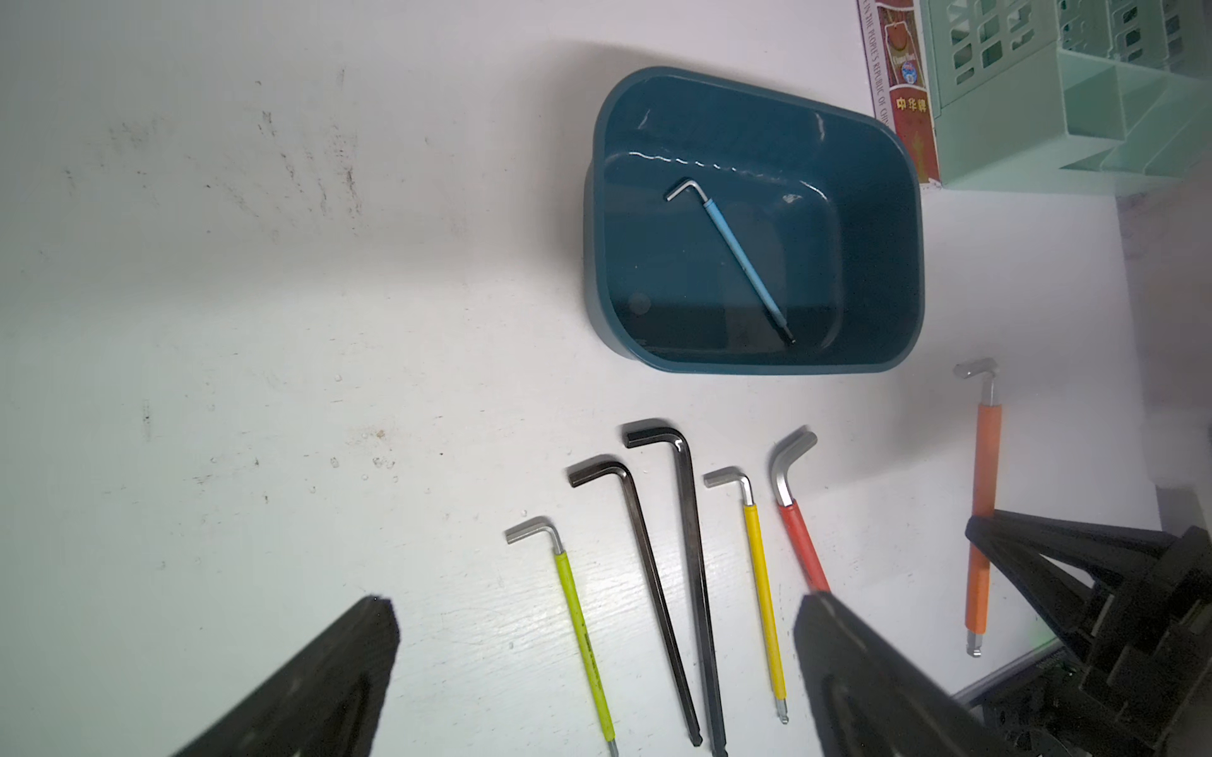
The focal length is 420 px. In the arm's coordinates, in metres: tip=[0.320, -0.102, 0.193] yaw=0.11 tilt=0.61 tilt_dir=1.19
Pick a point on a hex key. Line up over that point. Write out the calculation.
Hex key: at (600, 466)
Going straight down, the gripper lands at: (508, 477)
Error right in the image ≈ 0.060 m
Error up in the image ≈ 0.004 m
Image right, in the arm's axes = (cos(yaw), sin(yaw)) = (cos(0.11), sin(0.11)) = (0.994, 0.110)
Image up, in the arm's axes = (-sin(yaw), cos(yaw)) = (-0.110, 0.994)
Move = error right × image right + error up × image up = 0.060 × (0.994, 0.110) + 0.004 × (-0.110, 0.994) = (0.059, 0.011) m
Target = tip + move = (0.320, -0.102) + (0.059, 0.011) = (0.379, -0.091) m
Distance to move = √(0.059² + 0.011²) = 0.060 m
Lined up before moving (within 0.02 m)? 0.060 ≥ 0.02, so no
